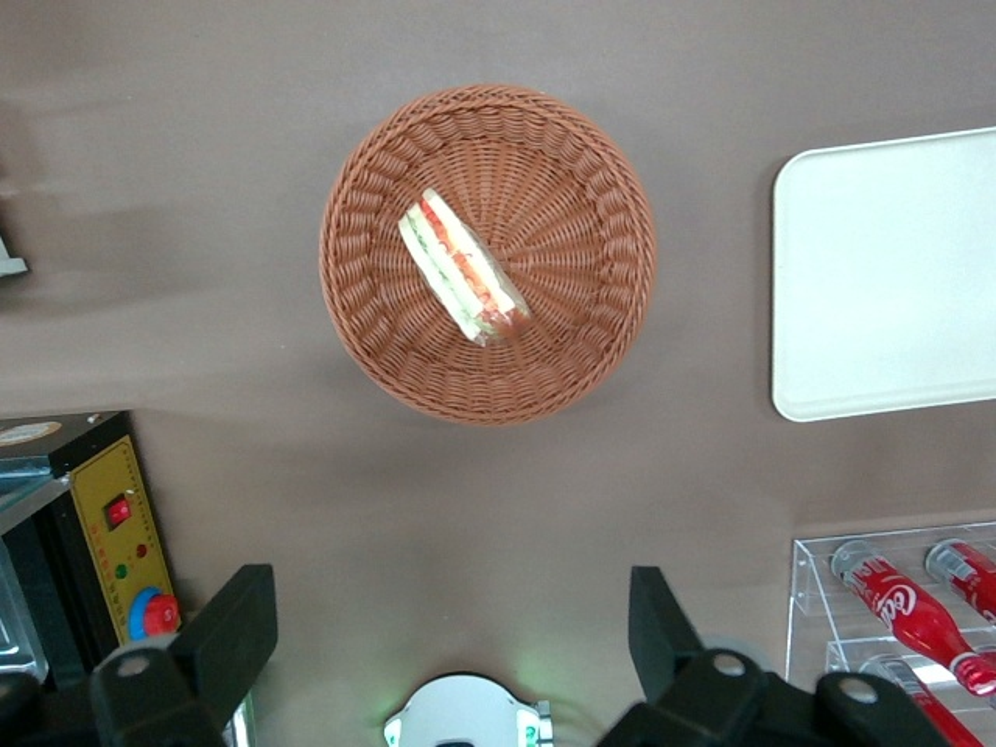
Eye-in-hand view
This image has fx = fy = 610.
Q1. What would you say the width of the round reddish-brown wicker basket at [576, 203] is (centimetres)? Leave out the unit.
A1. 29.1

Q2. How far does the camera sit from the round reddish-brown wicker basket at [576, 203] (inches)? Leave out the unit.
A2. 21.8

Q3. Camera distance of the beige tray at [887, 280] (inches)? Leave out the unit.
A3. 23.2

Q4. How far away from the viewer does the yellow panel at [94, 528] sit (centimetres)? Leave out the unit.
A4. 55.3

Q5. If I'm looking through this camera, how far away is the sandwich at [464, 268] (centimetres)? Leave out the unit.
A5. 48.4

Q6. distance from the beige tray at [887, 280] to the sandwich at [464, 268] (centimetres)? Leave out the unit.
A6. 42.3

